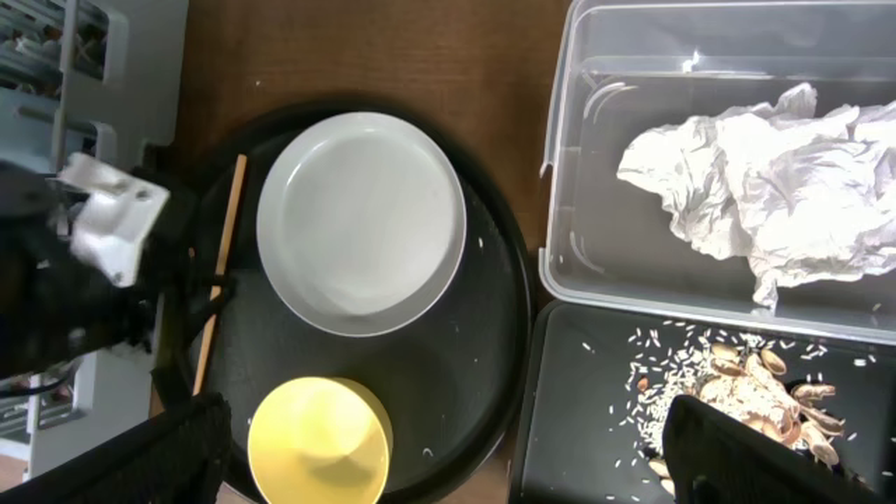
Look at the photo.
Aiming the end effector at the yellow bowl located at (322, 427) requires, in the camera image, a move down.
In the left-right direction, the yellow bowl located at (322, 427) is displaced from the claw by 10.7 centimetres left.
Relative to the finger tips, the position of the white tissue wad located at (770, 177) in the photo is higher.
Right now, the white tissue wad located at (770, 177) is 30.9 centimetres from the gripper tips.
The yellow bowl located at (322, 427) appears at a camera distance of 39.4 centimetres.
